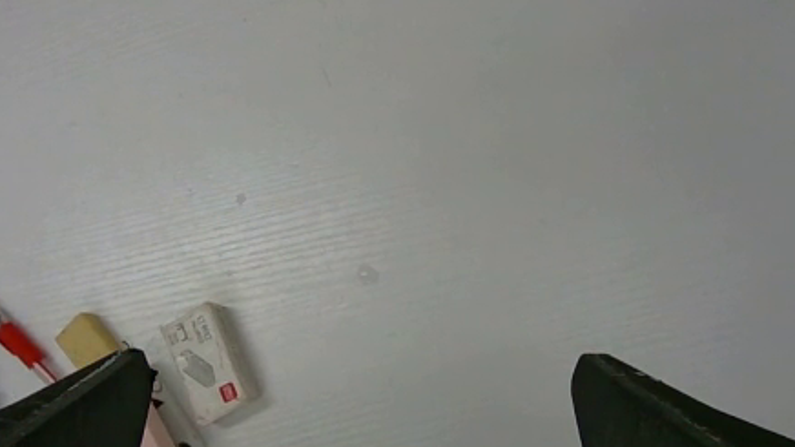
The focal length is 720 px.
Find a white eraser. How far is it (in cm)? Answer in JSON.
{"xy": [206, 356], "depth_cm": 35.9}
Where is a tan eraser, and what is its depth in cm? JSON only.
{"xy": [84, 342], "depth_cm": 37.9}
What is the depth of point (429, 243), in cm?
35.6
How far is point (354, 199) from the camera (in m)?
0.37
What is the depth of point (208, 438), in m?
0.37
